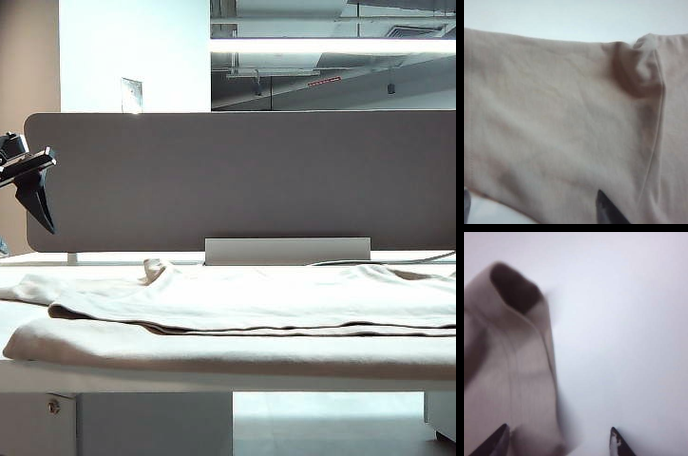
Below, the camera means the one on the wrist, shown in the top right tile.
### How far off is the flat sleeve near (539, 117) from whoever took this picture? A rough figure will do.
approximately 19 cm

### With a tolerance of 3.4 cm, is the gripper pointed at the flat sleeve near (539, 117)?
yes

